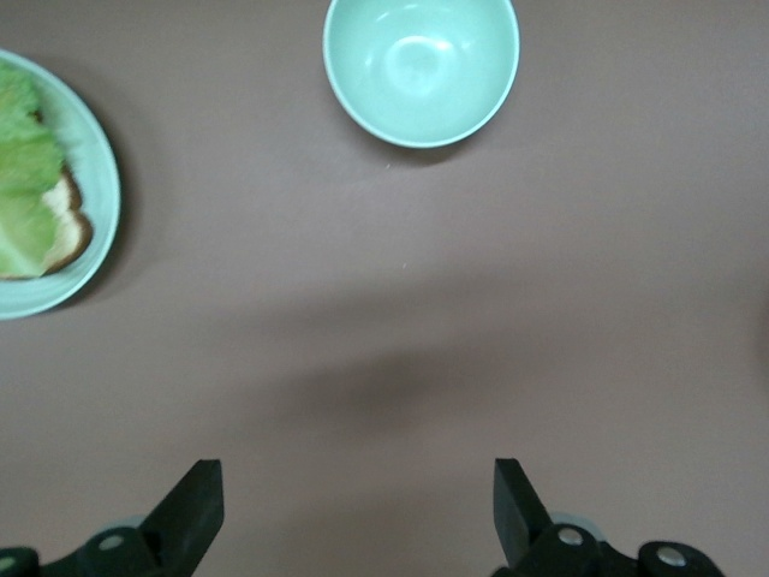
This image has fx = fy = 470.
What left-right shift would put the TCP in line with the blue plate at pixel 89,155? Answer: 0.224 m left
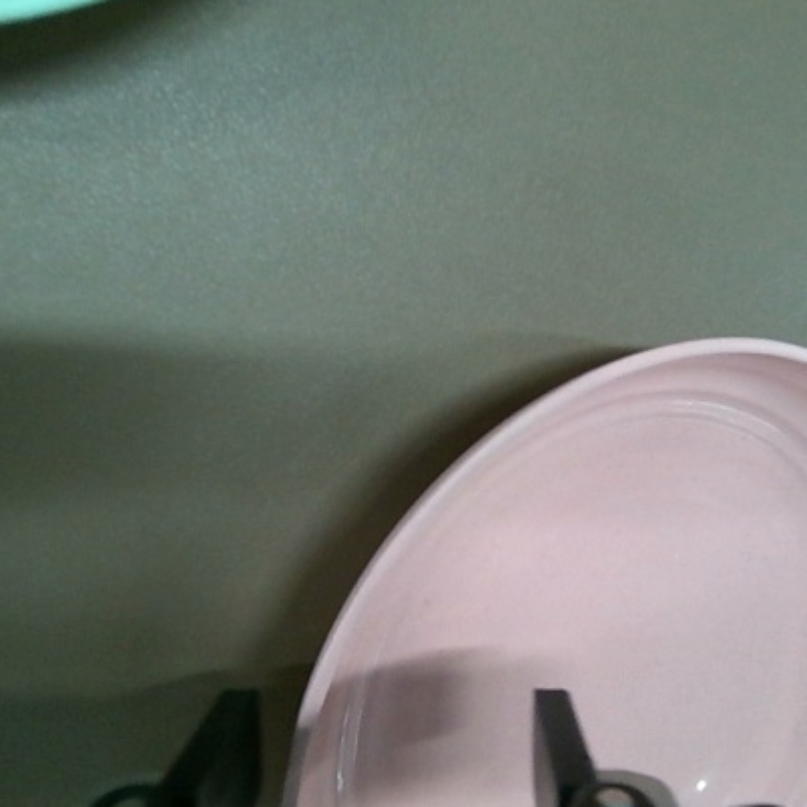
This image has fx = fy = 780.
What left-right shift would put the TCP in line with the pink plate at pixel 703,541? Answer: 0.075 m right
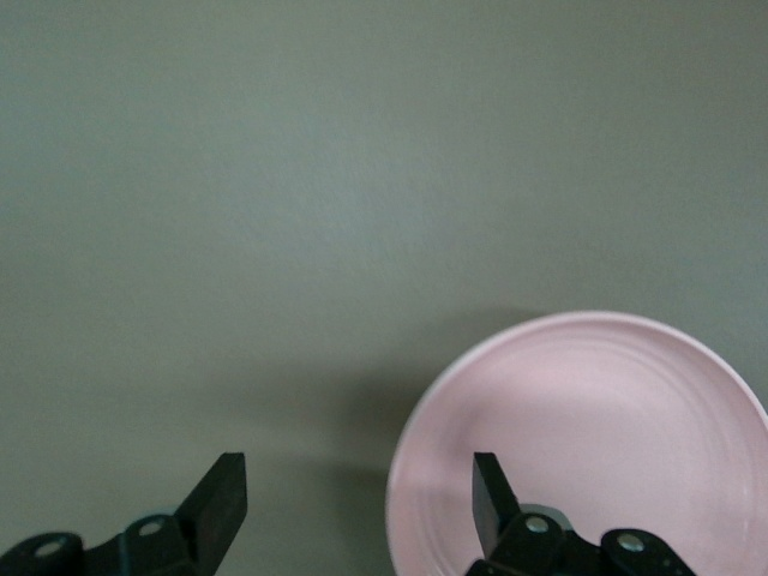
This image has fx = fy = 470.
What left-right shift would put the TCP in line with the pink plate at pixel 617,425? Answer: 0.134 m right
